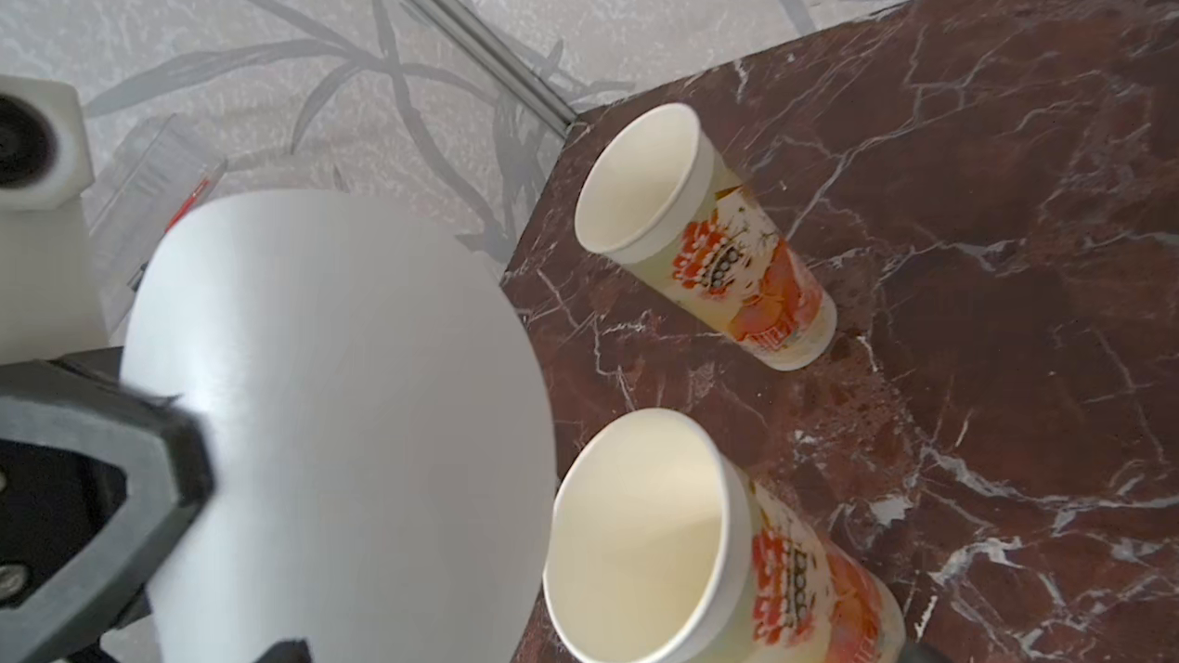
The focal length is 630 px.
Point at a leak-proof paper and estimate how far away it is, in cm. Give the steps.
Location: (343, 474)
Edge pixels: (200, 516), (555, 471)
Size in the image = sqrt((555 - 200)**2 + (516 - 471)**2) = 358 px
Actual size ~ 7.1 cm
Distance = focal length * actual size / size in the image = 630 * 7.1 / 358 = 12.5 cm
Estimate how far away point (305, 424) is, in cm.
12.1
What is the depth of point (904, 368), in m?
0.36
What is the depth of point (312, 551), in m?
0.12
